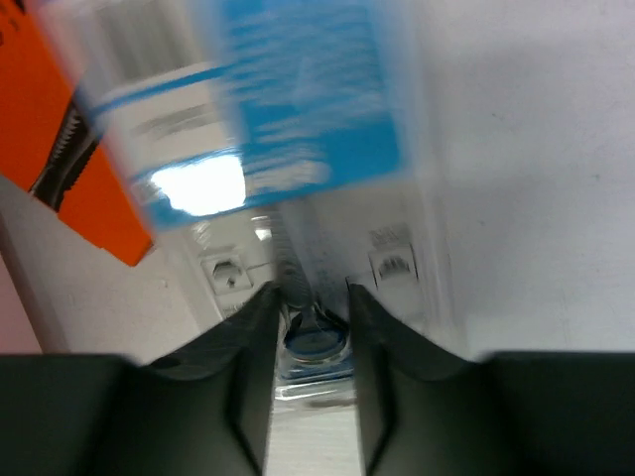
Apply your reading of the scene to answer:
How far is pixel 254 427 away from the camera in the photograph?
0.285 feet

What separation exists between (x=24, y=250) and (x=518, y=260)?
219 mm

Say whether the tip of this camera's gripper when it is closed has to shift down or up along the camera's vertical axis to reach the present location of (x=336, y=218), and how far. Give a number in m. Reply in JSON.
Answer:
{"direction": "up", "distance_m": 0.025}

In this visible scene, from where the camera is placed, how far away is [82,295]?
18.7 cm

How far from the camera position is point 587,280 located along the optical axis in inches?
5.81

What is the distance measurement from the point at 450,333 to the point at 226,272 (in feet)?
0.312

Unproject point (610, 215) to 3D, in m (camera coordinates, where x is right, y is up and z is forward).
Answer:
(0.106, 0.008, 0.139)

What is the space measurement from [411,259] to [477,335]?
48mm

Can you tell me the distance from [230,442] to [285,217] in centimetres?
8.1

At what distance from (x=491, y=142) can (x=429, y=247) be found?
0.142ft

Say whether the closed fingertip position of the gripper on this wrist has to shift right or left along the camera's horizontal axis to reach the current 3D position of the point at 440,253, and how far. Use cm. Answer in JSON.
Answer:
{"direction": "right", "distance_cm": 5.1}

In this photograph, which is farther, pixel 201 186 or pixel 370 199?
pixel 370 199

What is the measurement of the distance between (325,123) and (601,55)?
95mm

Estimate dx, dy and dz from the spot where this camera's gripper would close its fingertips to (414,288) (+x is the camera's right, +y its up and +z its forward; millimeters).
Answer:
(41, -1, 1)

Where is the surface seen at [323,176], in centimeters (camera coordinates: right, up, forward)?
(0.2, 1.7, 10.8)

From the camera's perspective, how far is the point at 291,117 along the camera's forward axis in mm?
107

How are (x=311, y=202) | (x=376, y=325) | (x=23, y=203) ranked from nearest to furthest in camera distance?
(x=376, y=325) < (x=311, y=202) < (x=23, y=203)

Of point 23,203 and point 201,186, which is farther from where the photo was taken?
point 23,203

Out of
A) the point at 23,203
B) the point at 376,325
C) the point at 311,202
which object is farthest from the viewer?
the point at 23,203

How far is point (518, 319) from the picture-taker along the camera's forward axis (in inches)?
6.17

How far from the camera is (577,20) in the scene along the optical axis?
0.122 meters

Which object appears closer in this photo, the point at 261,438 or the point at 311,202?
the point at 261,438

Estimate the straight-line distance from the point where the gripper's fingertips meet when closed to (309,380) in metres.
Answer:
0.040

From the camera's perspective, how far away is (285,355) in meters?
0.150

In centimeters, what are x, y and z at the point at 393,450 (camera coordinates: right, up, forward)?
(1.3, -3.6, 6.4)

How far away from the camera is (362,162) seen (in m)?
0.107

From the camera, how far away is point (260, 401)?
0.096 meters
